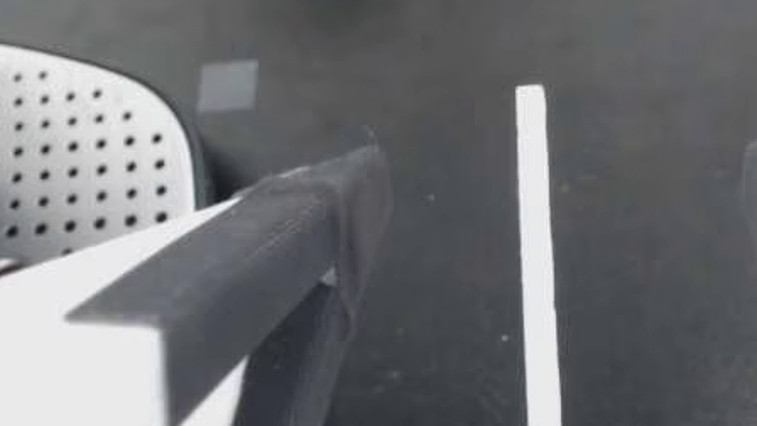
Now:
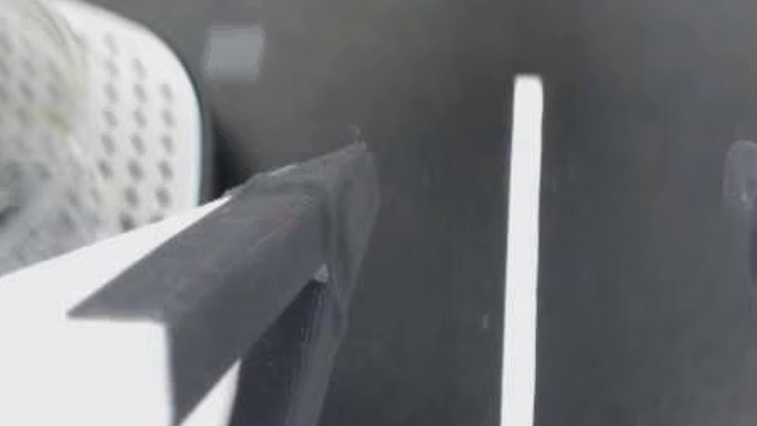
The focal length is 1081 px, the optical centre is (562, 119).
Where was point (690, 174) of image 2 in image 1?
[703, 165]
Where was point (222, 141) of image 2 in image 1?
[218, 172]
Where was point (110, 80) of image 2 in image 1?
[98, 126]
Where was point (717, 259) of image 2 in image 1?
[738, 251]
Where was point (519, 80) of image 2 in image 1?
[520, 87]
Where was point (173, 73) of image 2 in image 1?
[161, 119]
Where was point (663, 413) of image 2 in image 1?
[695, 416]
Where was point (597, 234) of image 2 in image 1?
[612, 236]
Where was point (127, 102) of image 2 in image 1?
[116, 146]
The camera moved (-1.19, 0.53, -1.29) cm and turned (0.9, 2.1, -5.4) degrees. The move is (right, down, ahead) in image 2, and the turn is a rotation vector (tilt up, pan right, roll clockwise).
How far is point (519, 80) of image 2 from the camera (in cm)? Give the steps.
Same point in image 1: (520, 87)
Lens distortion: small
With the camera's turn undone = (520, 87) rotated by (-0.9, -2.1, 5.4) degrees = (483, 98)
Shift in x = 483 - 519 = -36 px
Pixels from centre = 483 - 562 = -79 px
Depth = (focal length * move right - pixels from centre * move ahead) / shift = (1081 * (-1.19) - (-79) * (-1.29)) / (-36) = (-1286.39 - 101.91) / (-36) = -1388.3 / (-36) = 38.6 cm
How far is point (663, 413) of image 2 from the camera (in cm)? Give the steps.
Same point in image 1: (695, 416)
Lens distortion: small
With the camera's turn undone = (695, 416) rotated by (-0.9, -2.1, 5.4) degrees = (626, 443)
Shift in x = 626 - 663 = -37 px
Pixels from centre = 626 - 562 = 64 px
Depth = (focal length * move right - pixels from centre * move ahead) / shift = (1081 * (-1.19) - 64 * (-1.29)) / (-37) = (-1286.39 - (-82.56)) / (-37) = -1203.83 / (-37) = 32.5 cm
